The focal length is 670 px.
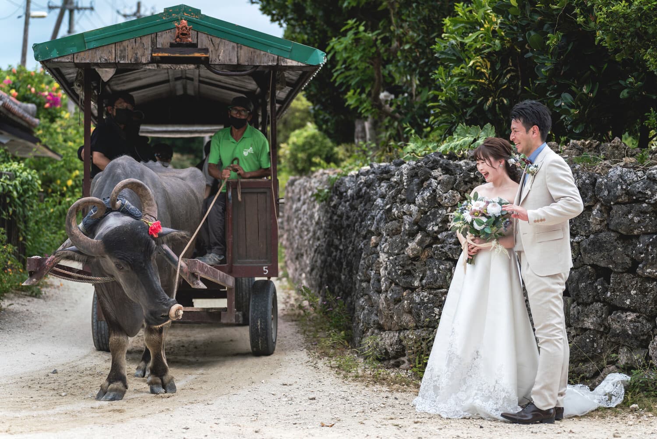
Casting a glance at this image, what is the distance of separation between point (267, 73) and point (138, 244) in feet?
10.1

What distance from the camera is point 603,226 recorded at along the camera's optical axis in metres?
4.65

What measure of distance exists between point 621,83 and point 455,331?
9.02 ft

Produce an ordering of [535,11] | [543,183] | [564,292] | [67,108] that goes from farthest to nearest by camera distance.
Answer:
[67,108]
[535,11]
[564,292]
[543,183]

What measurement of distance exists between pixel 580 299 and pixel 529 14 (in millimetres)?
2681

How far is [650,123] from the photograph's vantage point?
5414 mm

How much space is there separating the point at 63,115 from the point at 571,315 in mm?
15780

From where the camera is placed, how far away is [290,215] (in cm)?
1571

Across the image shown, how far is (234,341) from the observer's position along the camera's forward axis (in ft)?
25.7

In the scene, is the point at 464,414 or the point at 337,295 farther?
the point at 337,295

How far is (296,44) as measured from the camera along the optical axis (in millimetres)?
5992

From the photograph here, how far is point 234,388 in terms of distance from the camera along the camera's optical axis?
213 inches

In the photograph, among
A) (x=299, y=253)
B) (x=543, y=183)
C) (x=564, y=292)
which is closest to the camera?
(x=543, y=183)

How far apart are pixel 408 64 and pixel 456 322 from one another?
6.46 meters

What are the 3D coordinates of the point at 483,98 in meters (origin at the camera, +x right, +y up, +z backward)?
(1.57, 1.22, -6.79)

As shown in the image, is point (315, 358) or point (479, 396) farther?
point (315, 358)

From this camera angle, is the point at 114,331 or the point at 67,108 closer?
the point at 114,331

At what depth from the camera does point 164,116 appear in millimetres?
9000

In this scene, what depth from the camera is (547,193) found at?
411 centimetres

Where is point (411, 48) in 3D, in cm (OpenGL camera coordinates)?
(125, 258, -1009)

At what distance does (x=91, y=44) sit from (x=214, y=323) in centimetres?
438

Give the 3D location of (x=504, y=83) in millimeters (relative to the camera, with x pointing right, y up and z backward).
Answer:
(1766, 1359, -6727)

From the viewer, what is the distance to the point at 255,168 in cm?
670
